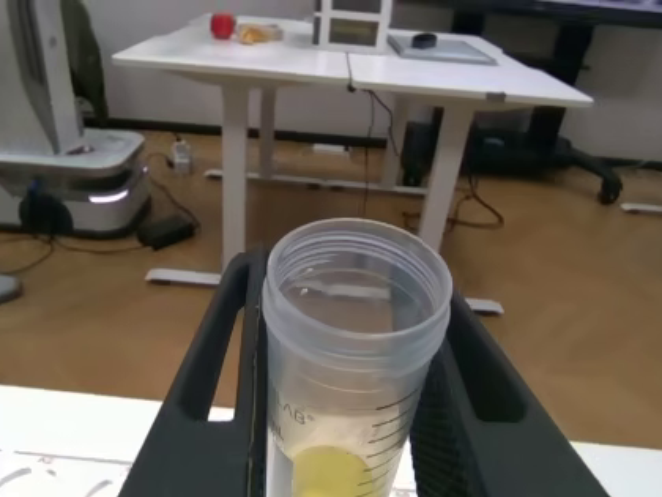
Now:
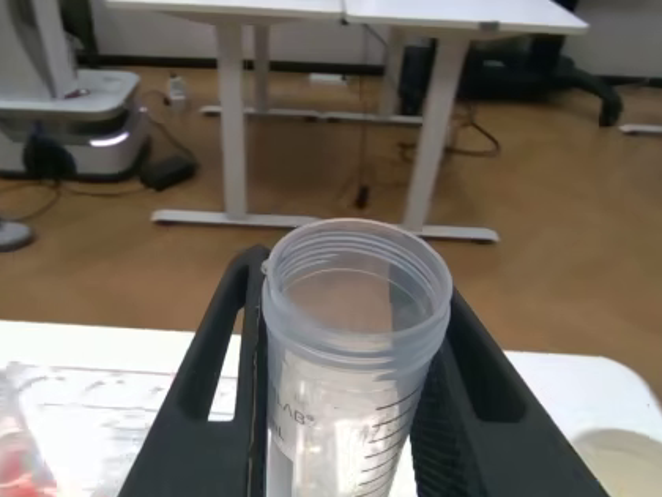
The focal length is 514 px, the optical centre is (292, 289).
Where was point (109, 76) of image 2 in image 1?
[114, 135]
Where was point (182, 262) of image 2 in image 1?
[174, 324]
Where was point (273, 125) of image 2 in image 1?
[276, 191]
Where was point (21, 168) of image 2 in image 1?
[17, 221]
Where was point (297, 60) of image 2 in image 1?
[301, 131]
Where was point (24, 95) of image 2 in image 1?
[26, 149]
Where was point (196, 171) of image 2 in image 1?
[195, 231]
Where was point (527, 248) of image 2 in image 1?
[534, 322]
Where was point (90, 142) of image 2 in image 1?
[90, 199]
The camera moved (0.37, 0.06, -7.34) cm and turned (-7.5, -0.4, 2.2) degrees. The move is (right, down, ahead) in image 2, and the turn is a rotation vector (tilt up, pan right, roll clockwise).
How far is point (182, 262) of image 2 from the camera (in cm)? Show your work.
Match in image 1: (174, 324)
Lens distortion: small
Without the rotation = (174, 324) rotated by (7.5, 0.4, -2.2) degrees = (178, 261)
Disparity in x = 178 - 182 = -4 px, too small to triangulate
Depth by eye ≈ 161.4 cm
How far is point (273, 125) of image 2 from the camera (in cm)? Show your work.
Match in image 1: (276, 191)
Lens distortion: small
Without the rotation = (276, 191) rotated by (7.5, 0.4, -2.2) degrees = (274, 120)
Disparity in y = 120 - 125 = -5 px, too small to triangulate
Depth by eye ≈ 241.7 cm
